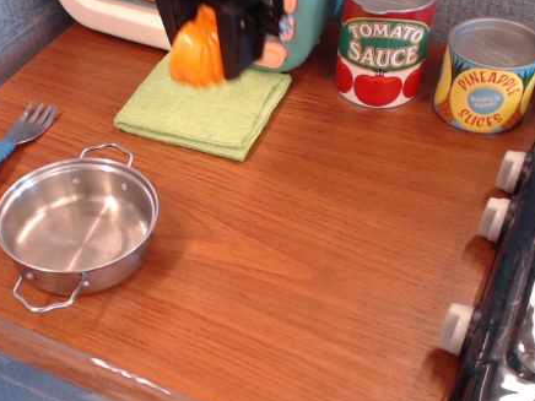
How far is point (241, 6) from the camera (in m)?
0.374
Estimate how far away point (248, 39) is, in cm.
38.9
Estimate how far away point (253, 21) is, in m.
0.381
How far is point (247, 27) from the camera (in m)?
0.383
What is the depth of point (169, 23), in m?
0.419
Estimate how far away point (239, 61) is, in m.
0.400
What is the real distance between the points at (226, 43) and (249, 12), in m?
0.023
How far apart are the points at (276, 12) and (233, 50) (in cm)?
3.5
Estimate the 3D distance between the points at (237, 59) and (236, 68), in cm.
0.7
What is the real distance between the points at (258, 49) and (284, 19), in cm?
4.8
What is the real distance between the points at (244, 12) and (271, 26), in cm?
1.5
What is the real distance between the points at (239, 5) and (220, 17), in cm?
1.3
